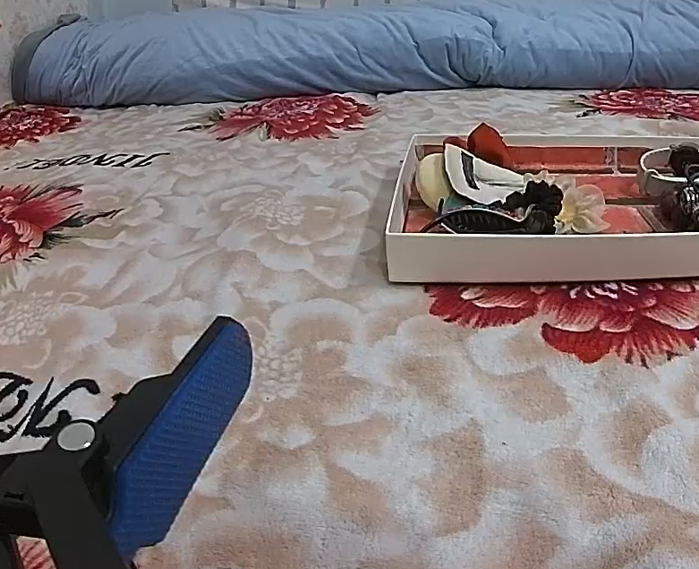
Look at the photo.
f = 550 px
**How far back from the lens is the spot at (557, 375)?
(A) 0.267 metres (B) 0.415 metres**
(A) 0.267 metres

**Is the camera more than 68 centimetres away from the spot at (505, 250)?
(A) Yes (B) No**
(B) No

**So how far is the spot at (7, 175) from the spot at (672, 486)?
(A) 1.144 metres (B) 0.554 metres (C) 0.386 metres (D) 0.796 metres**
(D) 0.796 metres

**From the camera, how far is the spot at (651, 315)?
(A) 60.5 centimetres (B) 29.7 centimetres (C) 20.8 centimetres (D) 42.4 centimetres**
(B) 29.7 centimetres

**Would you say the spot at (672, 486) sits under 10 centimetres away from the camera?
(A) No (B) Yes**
(A) No

